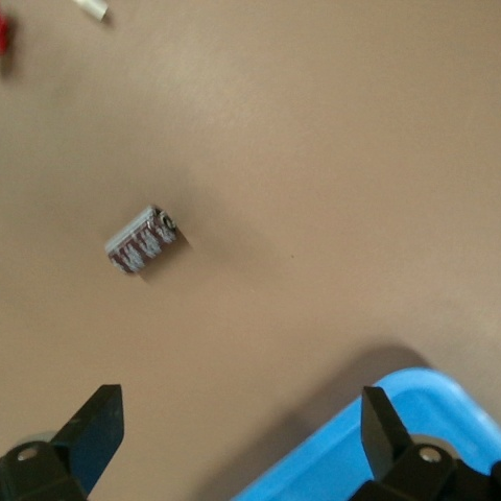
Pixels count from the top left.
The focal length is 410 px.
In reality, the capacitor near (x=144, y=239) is 2.9 cm wide.
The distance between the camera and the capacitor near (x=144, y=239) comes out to 28.1 cm.
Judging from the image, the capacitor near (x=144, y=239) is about 5.2 cm long.
